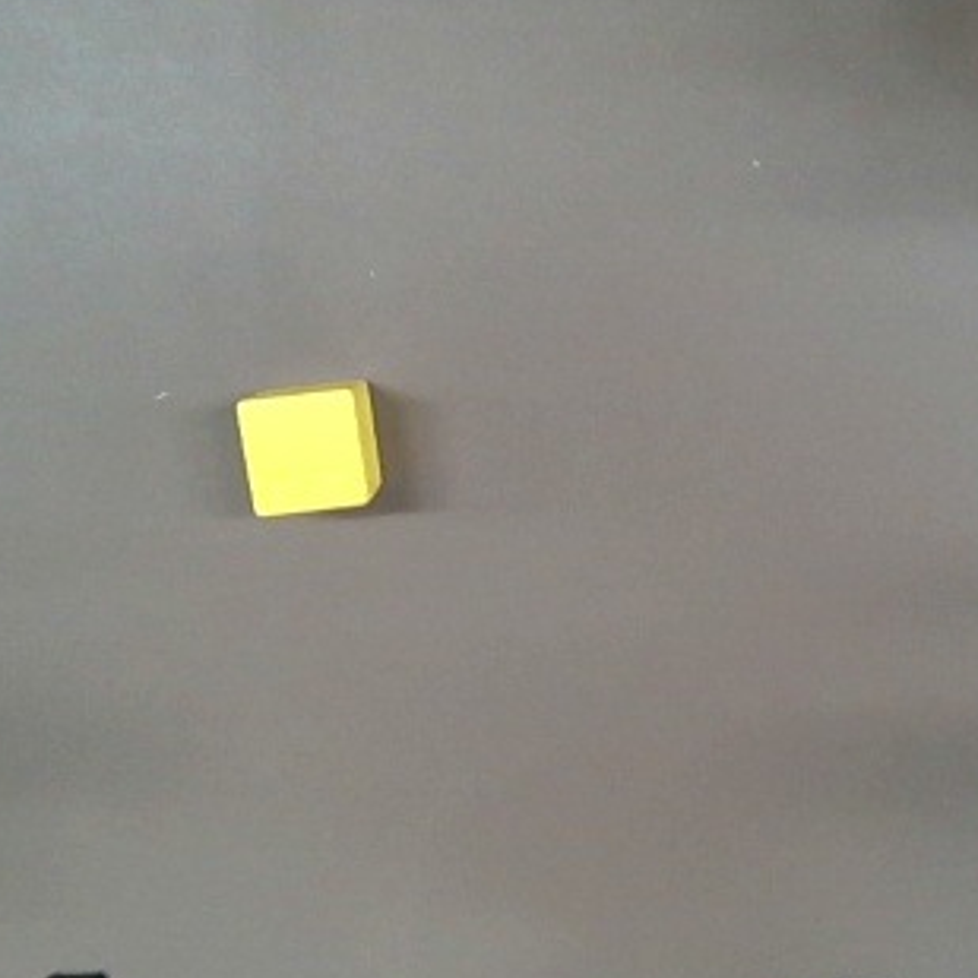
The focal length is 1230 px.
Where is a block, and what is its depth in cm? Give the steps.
Location: (311, 451)
Opposite edges: (244, 460), (382, 442)
Size in pixels = sqrt((382 - 244)^2 + (460 - 442)^2) = 139 px
Actual size: about 5.9 cm
Depth = focal length * actual size / size in pixels = 1230 * 5.9 / 139 = 52.2 cm
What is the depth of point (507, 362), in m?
0.551
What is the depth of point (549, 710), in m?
0.589
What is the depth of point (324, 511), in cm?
56.8
